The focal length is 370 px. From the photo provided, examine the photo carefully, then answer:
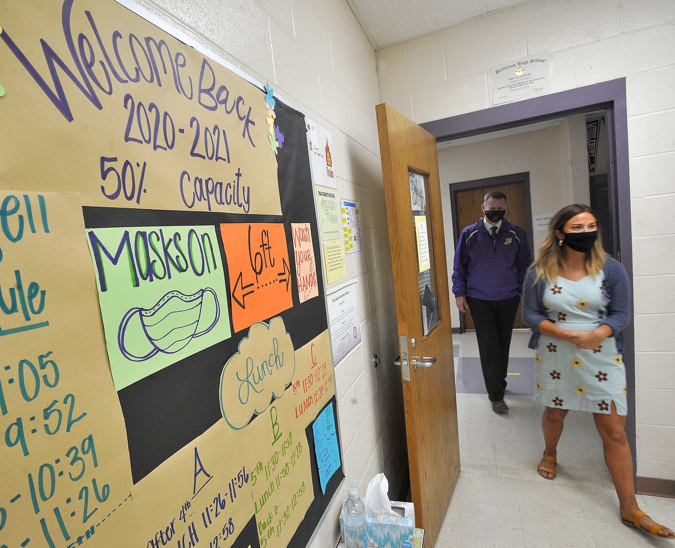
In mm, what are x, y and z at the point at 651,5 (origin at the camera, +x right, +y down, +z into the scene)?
(1454, -1244, 1716)

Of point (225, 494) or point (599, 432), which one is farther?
point (599, 432)

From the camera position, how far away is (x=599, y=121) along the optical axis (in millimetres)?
2986

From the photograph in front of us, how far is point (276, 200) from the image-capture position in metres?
0.90

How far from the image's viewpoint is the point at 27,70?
16.0 inches

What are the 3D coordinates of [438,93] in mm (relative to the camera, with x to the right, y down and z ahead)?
(572, -1029, 2105)

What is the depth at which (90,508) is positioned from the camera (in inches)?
17.2

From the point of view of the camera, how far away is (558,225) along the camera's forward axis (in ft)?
6.02

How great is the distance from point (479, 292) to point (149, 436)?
2.72m

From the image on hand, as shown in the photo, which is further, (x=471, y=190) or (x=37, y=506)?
(x=471, y=190)

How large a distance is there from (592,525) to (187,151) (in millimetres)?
2340

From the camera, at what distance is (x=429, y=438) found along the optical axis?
1717 mm

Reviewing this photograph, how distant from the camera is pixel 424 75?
2119 millimetres

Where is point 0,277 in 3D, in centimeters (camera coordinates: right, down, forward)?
(-34, 0, 37)

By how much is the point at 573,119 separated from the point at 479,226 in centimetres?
227

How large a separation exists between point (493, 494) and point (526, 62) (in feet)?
7.67

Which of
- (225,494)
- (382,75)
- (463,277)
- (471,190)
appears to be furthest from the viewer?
(471,190)

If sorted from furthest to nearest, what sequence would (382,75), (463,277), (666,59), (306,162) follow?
(463,277) > (382,75) > (666,59) > (306,162)

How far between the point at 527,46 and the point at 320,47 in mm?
1264

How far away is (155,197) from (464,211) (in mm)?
5008

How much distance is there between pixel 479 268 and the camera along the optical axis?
2891 mm

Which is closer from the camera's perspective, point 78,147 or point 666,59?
point 78,147

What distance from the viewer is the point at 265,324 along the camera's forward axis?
815mm
